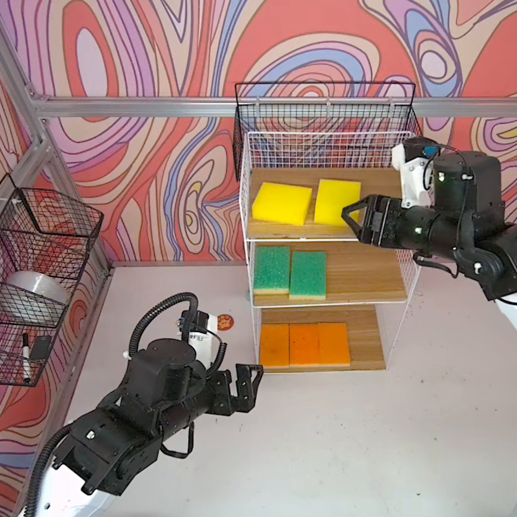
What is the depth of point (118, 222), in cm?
116.8
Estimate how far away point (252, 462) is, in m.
0.901
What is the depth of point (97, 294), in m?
1.216
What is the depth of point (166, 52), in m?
0.865
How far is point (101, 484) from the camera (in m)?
0.431
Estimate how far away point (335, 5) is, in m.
0.815
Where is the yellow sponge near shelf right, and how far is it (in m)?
(274, 202), 0.718 m
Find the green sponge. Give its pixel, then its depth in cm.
(273, 269), 85.2 cm
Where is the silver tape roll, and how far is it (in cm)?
(38, 290), 73.4 cm
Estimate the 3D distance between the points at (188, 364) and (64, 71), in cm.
74.1
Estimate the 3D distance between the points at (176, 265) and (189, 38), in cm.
60.1
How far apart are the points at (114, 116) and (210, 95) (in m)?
0.220
